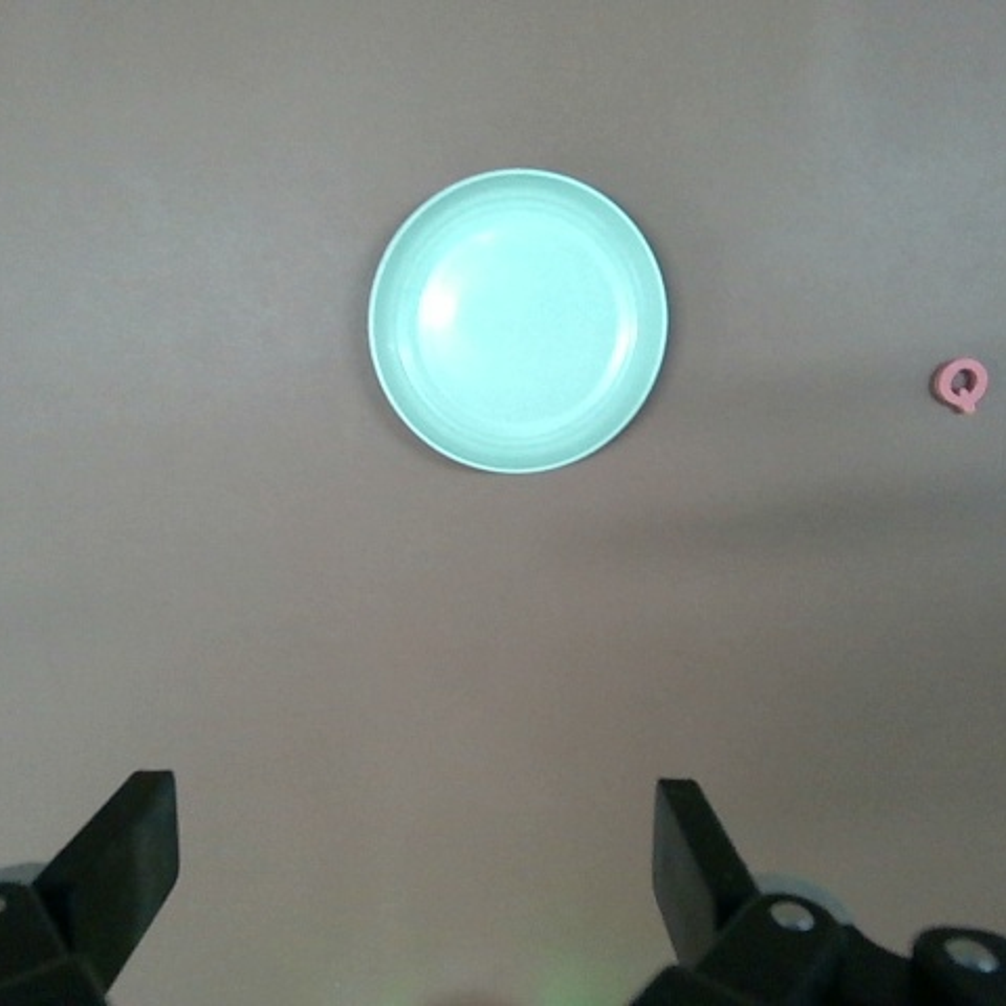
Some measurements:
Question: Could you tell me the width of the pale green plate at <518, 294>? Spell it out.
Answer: Twenty centimetres.

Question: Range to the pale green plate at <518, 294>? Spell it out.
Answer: Fifty-six centimetres.

